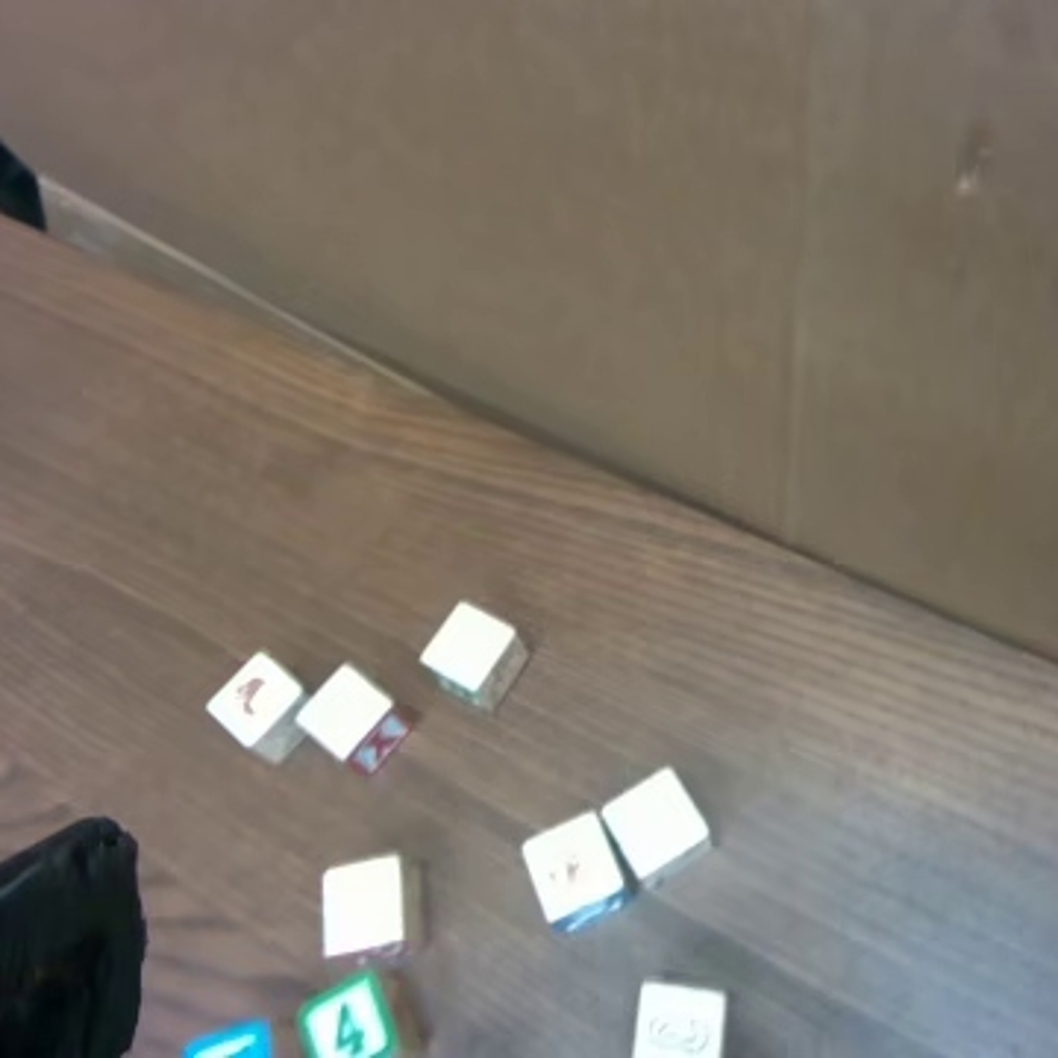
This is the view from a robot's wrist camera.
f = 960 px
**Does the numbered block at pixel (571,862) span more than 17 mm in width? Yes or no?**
Yes.

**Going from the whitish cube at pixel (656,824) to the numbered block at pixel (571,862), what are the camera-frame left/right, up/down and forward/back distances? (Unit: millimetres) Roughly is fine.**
Left: 32 mm / down: 13 mm / back: 4 mm.

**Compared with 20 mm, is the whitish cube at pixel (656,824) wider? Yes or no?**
Yes.

